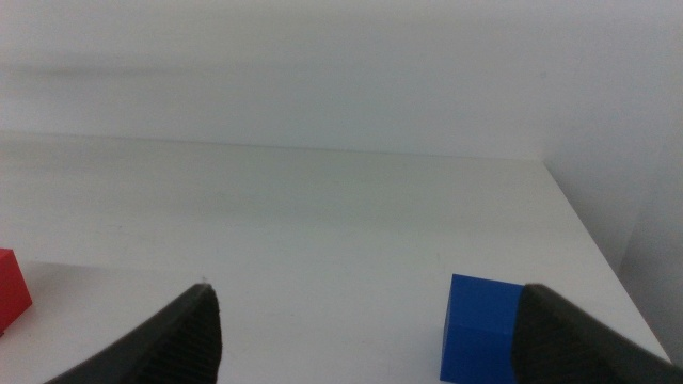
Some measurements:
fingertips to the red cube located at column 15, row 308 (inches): 13.1
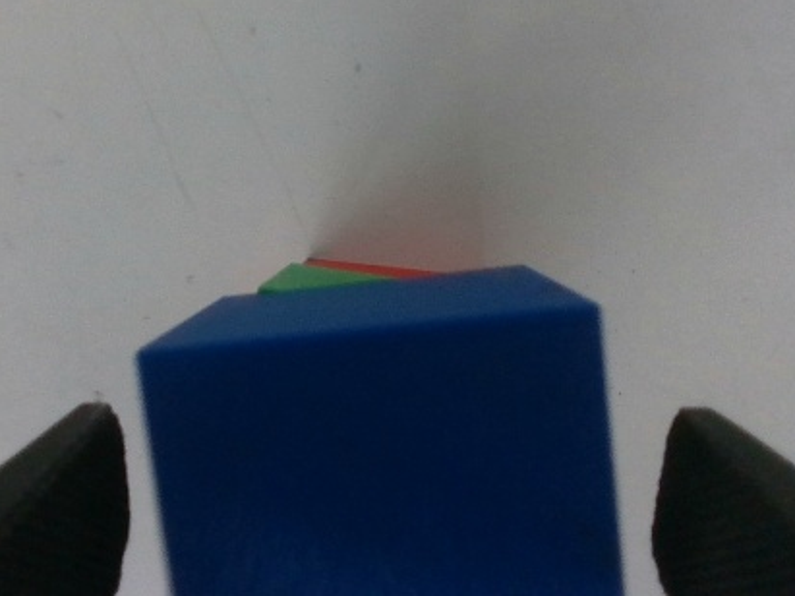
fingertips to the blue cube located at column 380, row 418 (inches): 0.4
